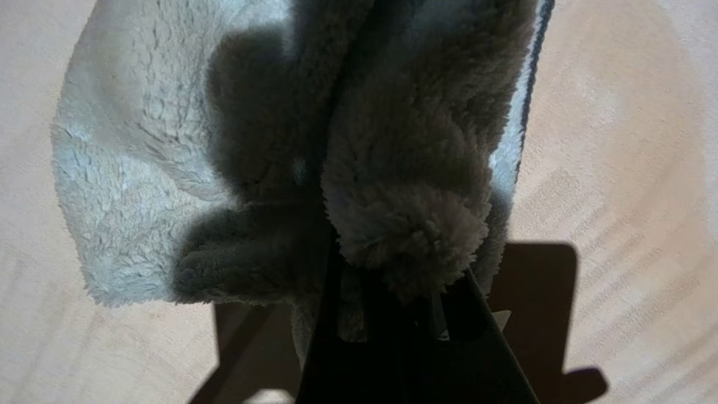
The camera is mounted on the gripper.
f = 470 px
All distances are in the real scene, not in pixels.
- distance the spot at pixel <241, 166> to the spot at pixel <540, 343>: 11.0 cm
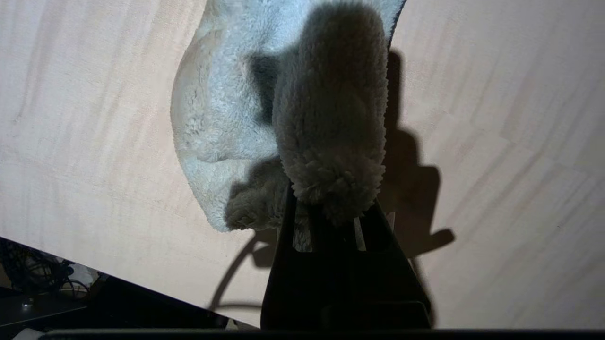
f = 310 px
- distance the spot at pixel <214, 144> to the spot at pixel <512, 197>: 18.3 cm
